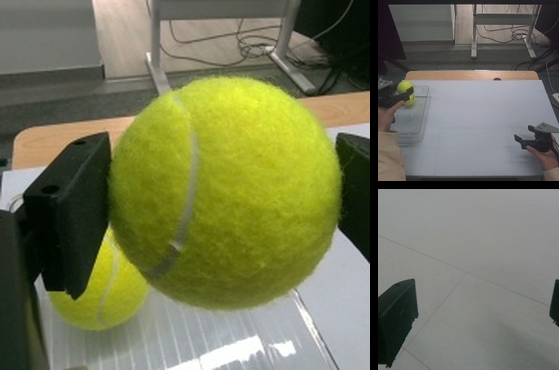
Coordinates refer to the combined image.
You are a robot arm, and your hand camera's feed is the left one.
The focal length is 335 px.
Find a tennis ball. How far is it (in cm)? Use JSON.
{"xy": [224, 191], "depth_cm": 8.1}
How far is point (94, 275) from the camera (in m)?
0.197
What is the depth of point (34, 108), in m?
1.487
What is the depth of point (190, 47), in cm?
208.6
